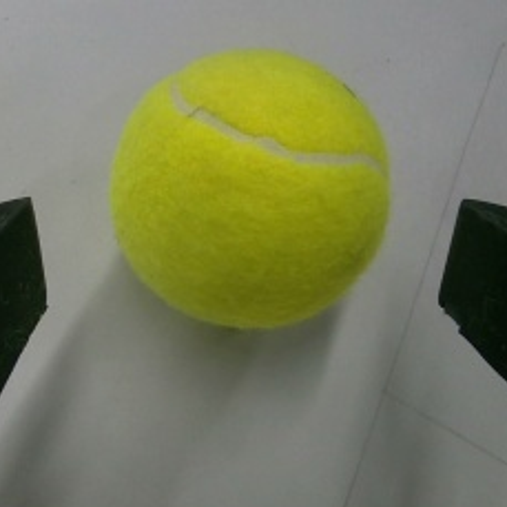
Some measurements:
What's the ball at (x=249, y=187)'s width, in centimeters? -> 5.9 centimeters
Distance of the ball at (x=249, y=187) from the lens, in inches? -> 3.4 inches
